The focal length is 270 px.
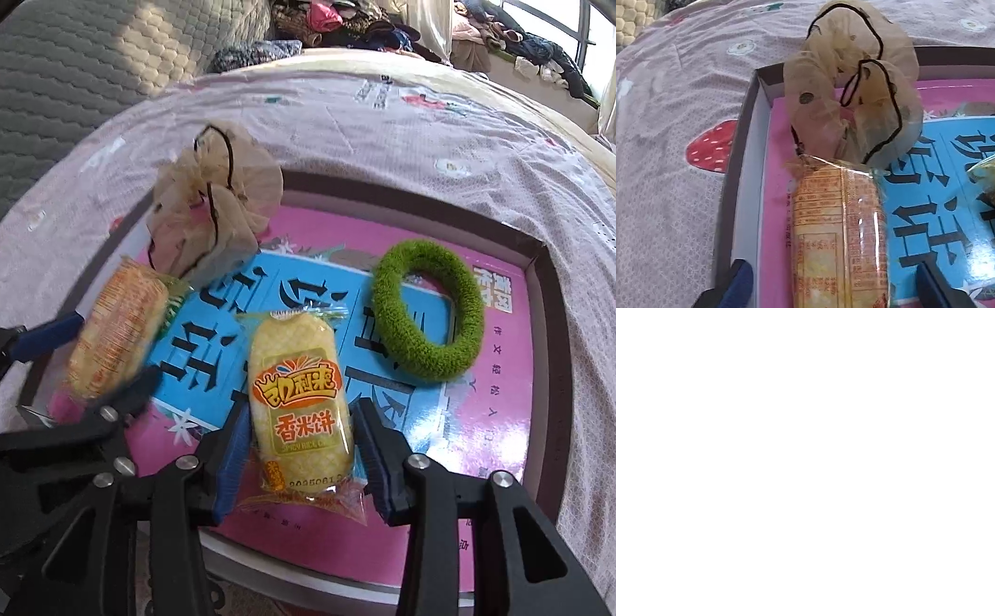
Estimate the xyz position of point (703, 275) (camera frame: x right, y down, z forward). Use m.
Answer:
(-0.060, 0.067, 0.136)

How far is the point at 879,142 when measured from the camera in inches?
5.69

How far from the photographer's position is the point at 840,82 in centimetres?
15.1

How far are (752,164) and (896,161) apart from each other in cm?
8.7

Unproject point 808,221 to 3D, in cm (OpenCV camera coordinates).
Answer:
(0.1, 2.8, 11.0)

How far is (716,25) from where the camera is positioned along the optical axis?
0.382 meters

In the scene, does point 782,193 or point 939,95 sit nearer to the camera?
point 782,193

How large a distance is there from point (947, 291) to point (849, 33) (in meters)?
0.140

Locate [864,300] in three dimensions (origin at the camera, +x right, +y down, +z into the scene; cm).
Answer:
(2.1, 5.4, 8.9)

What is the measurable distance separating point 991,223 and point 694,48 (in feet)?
1.276

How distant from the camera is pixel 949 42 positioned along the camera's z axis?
227 millimetres

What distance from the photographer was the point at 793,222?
11.3cm

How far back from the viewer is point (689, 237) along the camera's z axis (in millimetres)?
154

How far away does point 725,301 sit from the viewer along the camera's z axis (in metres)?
0.083

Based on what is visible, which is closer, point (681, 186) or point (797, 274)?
point (797, 274)

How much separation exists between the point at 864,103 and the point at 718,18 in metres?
0.381

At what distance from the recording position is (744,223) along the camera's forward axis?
13.7 cm

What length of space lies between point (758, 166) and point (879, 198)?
82 millimetres

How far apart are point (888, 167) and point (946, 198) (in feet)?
0.127

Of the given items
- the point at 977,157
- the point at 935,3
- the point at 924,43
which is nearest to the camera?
the point at 977,157

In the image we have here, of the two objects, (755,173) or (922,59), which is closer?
(755,173)

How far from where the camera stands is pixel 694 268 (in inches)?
5.52

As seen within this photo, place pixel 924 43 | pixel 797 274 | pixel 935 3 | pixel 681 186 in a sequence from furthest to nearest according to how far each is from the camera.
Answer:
pixel 935 3, pixel 924 43, pixel 681 186, pixel 797 274
